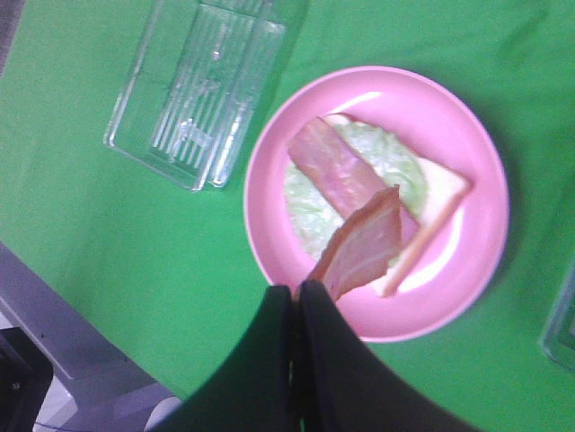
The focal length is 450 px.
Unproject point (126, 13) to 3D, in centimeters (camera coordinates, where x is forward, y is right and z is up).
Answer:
(54.3, -19.3, 22.3)

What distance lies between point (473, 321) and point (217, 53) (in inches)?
13.61

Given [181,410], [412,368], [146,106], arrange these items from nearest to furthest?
1. [181,410]
2. [412,368]
3. [146,106]

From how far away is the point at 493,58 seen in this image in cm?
33.8

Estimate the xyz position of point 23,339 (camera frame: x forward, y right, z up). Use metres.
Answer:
(0.549, -0.319, -0.169)

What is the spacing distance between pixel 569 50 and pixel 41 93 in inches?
23.74

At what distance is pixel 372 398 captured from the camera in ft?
0.22

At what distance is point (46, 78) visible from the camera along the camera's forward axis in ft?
1.99

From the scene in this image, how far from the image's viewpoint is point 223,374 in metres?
0.08

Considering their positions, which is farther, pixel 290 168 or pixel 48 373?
pixel 48 373

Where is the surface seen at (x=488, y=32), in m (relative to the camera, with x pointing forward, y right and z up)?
(0.341, 0.151, 0.126)

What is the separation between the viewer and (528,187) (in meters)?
0.32

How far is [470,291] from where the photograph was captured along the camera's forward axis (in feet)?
1.00

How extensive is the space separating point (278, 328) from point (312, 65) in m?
0.35

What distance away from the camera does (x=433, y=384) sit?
1.097 ft

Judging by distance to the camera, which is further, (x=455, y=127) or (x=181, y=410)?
(x=455, y=127)

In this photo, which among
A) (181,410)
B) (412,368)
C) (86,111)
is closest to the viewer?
(181,410)

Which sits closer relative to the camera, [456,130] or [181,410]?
[181,410]

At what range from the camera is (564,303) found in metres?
0.30

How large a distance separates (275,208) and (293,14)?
0.19 m

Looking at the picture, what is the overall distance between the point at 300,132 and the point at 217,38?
6.64 inches

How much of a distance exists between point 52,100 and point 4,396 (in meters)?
0.36

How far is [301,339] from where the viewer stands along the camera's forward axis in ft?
0.34
